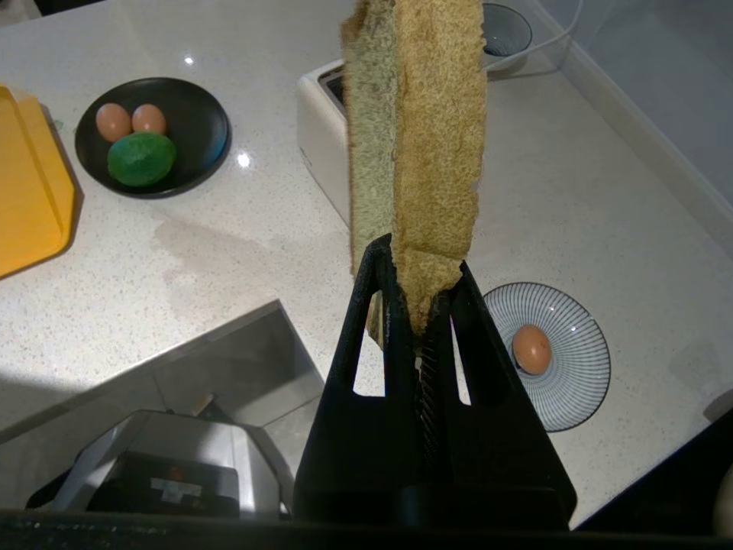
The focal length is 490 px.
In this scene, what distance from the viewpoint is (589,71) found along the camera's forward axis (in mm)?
781

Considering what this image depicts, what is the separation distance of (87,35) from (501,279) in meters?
0.728

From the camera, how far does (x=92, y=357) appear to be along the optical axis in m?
0.563

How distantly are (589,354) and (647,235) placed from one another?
22.4cm

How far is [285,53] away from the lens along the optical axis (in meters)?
0.784

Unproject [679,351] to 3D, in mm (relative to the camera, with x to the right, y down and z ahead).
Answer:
(406, 98, 633)

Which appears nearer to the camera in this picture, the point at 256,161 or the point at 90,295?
the point at 90,295

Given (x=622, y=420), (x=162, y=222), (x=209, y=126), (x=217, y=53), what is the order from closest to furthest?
(x=622, y=420)
(x=162, y=222)
(x=209, y=126)
(x=217, y=53)

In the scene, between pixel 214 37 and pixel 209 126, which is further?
pixel 214 37

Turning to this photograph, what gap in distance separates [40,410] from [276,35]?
2.085 feet

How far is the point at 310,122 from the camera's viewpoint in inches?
22.94

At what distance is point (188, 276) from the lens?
2.016 ft

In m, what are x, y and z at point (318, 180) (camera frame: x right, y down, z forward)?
(-0.064, -0.126, 0.659)

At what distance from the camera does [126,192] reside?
2.122 feet

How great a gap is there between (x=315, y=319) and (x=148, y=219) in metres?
0.259

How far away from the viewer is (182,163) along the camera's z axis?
2.197 ft

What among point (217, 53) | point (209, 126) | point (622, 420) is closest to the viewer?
point (622, 420)

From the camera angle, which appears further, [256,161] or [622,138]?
[622,138]

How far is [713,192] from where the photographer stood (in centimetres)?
69.8

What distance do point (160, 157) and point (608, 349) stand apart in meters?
0.604

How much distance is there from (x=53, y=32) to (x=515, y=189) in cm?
74.7

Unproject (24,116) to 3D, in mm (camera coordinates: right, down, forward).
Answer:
(-461, -214, 656)

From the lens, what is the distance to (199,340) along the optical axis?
1.953ft
